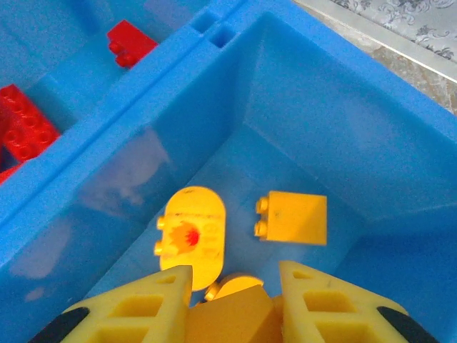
Query: How wide is the square yellow brick at pixel (293, 218), so I know how far to open the claw?
Options: 3.1 cm | 6.5 cm | 13.6 cm | 1.5 cm
Result: 3.1 cm
Query: Distance from the square yellow brick at pixel (293, 218) to the yellow-orange brick at pixel (228, 318)?
Options: 16.1 cm | 10.7 cm
Result: 10.7 cm
Query: I'm curious how long the square yellow brick at pixel (293, 218) is.
Options: 2.1 cm | 1.0 cm | 4.3 cm
Result: 4.3 cm
Query: For this image, determine the depth of the square yellow brick at pixel (293, 218).
Options: 17.6 cm | 26.2 cm | 39.0 cm
Result: 17.6 cm
Query: Looking at this photo, what's the depth of the yellow-orange brick at pixel (228, 318)?
Options: 14.5 cm | 7.8 cm
Result: 7.8 cm
